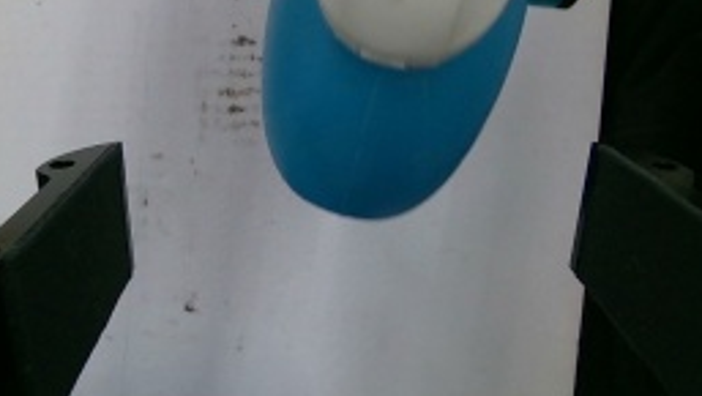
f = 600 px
Query: distance camera the surface at [203, 129]
(Unit: cm)
Result: Looks like 38.7 centimetres.
Query: How much distance separates the camera from the surface at [479, 380]? (Unit: cm)
Result: Looks like 40.7 centimetres.
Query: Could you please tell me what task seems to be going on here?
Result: The open gripper seems to be approaching an object, perhaps to pick it up.
Query: I'd like to know which is nearer the camera: the surface at [255, 279] or the spot near [391, 94].
Result: The spot near [391, 94] is nearer.
Query: What's the distance to the surface at [189, 241] from the camera position? (Unit: cm)
Result: Depth: 39.1 centimetres.
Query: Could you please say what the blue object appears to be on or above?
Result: The blue object appears to be on or just above a white surface with dark smudges.
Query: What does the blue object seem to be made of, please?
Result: It seems to be made of smooth plastic.
